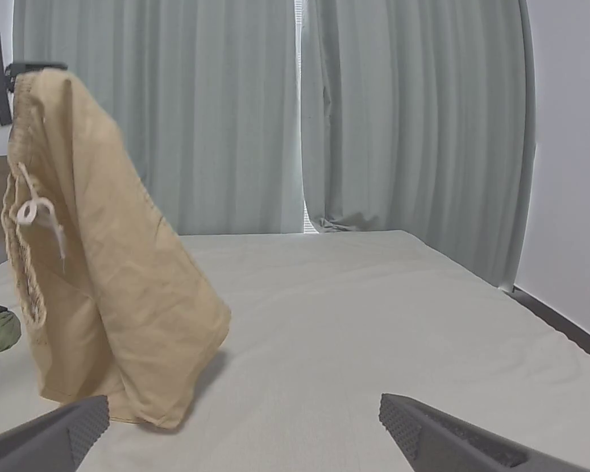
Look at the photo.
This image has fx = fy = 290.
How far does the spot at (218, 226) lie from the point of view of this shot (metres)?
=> 1.46 m.
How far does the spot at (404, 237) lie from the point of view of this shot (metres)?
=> 1.44 m.
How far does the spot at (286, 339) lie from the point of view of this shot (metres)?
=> 0.60 m.
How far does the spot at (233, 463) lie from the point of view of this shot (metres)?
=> 0.31 m.
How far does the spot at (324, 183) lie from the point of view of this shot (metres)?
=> 1.46 m.
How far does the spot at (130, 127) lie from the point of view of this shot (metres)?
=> 1.25 m.
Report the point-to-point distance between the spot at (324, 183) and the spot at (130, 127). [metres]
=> 1.00 m.
